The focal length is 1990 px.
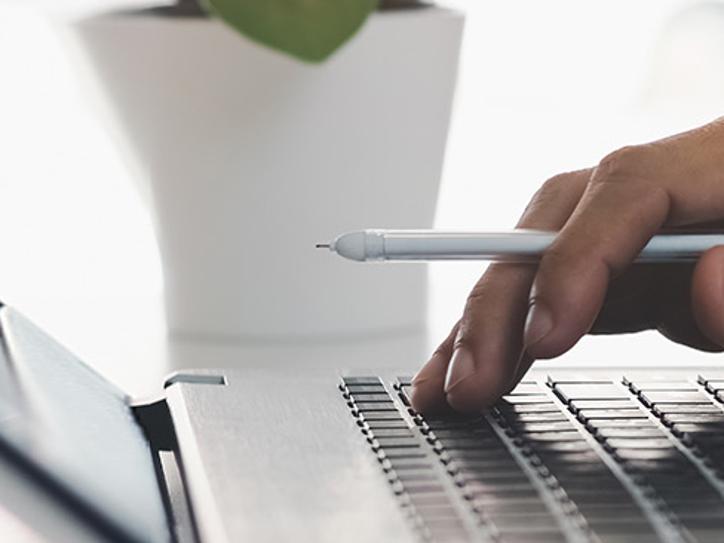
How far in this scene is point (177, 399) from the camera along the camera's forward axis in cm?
53

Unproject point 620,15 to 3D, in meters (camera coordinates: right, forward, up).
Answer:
(0.18, 1.39, 0.18)

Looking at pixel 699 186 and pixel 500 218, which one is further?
pixel 500 218

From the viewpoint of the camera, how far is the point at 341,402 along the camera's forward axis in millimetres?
533

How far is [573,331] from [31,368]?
0.46 ft

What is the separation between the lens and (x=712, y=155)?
57cm

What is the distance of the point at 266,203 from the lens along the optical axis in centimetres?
80

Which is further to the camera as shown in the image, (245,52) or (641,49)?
(641,49)

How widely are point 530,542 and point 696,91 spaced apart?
1.12 metres

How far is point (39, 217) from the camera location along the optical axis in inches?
51.1

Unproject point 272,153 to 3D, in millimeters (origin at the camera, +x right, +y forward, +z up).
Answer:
(-35, 789, 46)

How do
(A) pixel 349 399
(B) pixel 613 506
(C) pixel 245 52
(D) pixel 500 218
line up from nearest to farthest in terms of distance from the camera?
(B) pixel 613 506, (A) pixel 349 399, (C) pixel 245 52, (D) pixel 500 218

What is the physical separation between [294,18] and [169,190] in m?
0.12

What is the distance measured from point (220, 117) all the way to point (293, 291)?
75mm

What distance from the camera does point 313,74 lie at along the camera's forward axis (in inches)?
30.7

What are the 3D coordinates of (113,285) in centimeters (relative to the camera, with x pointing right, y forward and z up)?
(-13, 110, -1)

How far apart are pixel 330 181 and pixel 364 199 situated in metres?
0.02

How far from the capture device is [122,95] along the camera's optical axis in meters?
0.81

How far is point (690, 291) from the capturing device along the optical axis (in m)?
0.58

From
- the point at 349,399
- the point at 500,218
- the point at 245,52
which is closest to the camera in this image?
the point at 349,399

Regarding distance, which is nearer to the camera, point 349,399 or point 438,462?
point 438,462

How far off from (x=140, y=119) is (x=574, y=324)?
1.04ft

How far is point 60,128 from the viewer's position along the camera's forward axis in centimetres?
134
